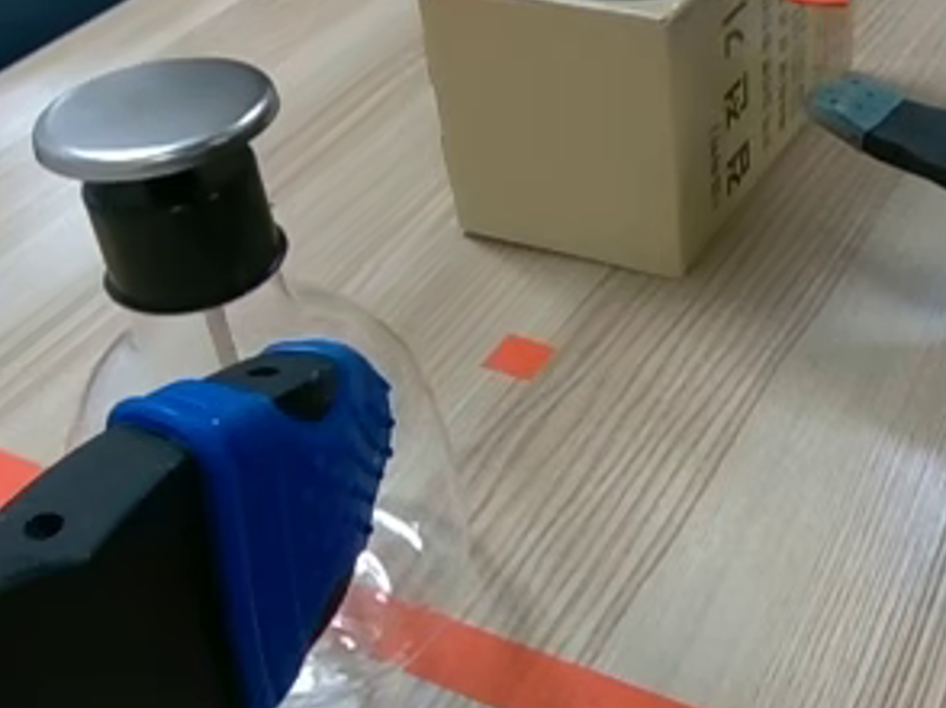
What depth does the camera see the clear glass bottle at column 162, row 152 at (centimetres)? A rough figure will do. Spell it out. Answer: twenty-four centimetres
